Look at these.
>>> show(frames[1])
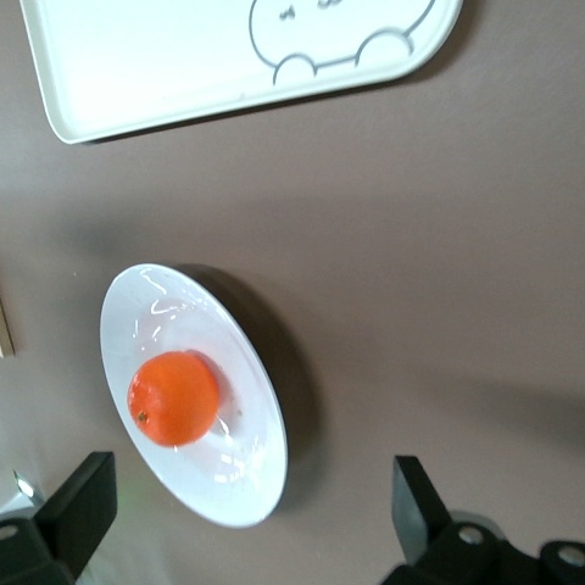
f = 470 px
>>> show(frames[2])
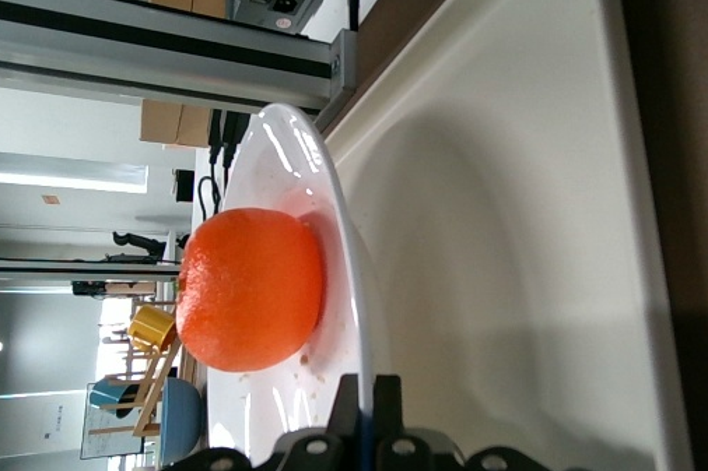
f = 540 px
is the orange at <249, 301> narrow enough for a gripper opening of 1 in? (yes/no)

no

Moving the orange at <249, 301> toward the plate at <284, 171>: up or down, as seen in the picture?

up

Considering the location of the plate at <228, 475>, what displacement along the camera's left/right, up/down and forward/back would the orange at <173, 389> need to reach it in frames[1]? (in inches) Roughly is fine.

right 1 in / down 3 in / forward 1 in

